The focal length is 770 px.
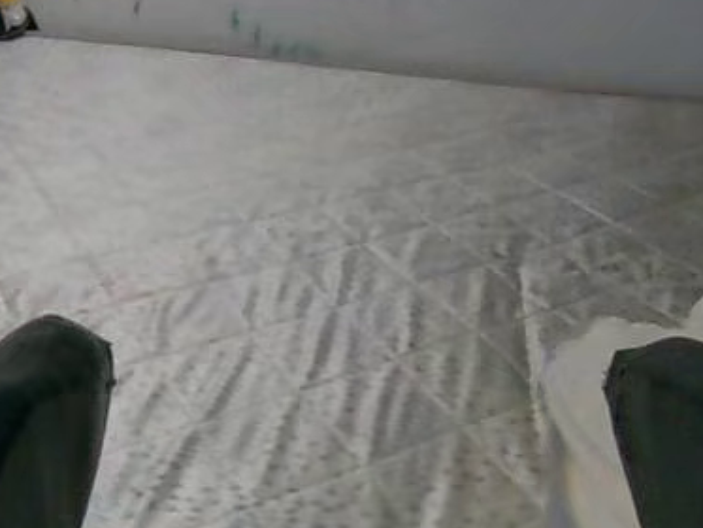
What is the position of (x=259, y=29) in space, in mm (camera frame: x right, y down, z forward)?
(-162, -403, 1354)

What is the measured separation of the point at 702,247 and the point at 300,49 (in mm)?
758

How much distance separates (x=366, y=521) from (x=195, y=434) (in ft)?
0.517

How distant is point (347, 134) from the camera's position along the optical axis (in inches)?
43.39

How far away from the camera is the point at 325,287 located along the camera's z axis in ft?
2.585

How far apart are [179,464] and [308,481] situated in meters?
0.101

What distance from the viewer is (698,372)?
8.9cm

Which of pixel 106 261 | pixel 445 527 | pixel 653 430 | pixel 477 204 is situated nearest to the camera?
pixel 653 430

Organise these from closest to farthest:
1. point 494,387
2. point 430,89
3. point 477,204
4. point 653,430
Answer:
point 653,430, point 494,387, point 477,204, point 430,89

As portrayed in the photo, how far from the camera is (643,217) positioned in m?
0.933

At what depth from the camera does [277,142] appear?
1.076 meters

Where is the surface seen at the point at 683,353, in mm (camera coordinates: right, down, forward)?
(40, 11, 95)

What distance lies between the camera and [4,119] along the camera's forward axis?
3.645 feet

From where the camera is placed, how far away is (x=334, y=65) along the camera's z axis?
1352mm

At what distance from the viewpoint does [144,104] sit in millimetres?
1172

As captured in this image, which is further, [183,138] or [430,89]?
[430,89]

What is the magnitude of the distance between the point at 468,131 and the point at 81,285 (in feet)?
1.982

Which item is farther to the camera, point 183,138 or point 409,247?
point 183,138

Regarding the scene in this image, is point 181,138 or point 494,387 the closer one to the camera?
point 494,387

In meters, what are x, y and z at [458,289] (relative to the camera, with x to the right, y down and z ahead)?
(0.109, 0.028, 0.796)

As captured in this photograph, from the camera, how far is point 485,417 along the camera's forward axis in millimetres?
642

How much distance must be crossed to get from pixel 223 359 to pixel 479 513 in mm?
265

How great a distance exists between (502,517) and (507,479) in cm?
3.7
